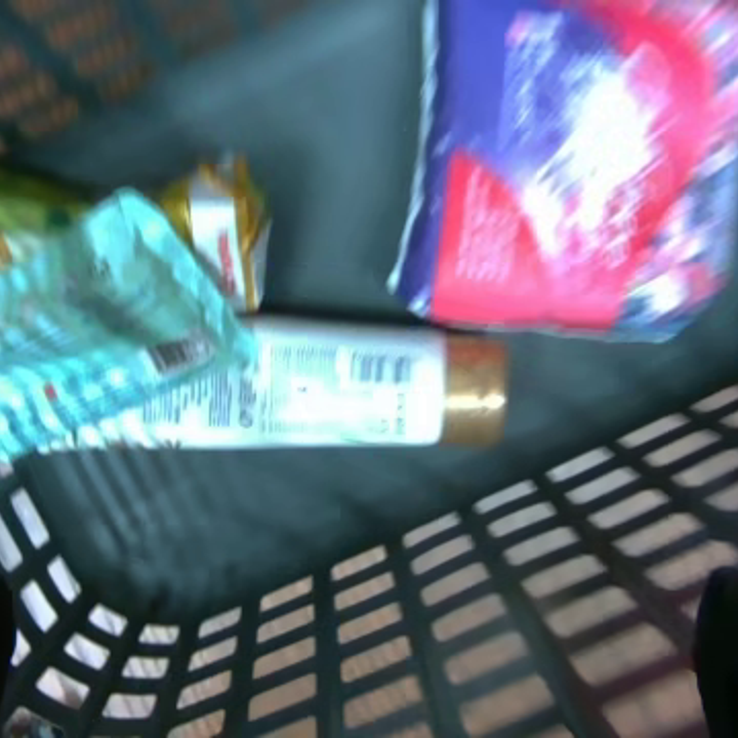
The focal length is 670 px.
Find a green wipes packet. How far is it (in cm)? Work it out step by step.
Pixel: (101, 320)
Edges: (22, 235), (100, 420)
Size in pixels = √((100 - 22)² + (420 - 235)²) = 201 px
Physical size ≈ 8.0 cm
Distance = focal length × physical size / size in pixels = 670 × 8.0 / 201 = 26.7 cm
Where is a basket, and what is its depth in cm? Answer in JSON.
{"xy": [437, 591], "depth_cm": 26.5}
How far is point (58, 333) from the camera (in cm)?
26.0
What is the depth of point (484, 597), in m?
0.25
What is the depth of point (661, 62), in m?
0.25
